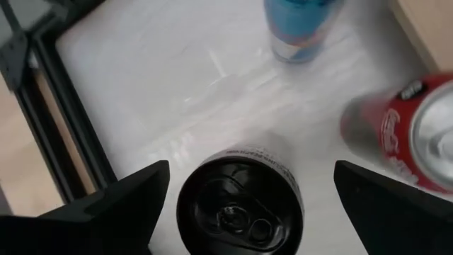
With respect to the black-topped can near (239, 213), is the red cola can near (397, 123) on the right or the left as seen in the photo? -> Right
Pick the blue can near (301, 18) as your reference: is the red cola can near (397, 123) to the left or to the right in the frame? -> Right
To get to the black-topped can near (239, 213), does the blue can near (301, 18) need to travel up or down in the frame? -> Down
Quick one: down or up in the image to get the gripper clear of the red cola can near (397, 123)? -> Down
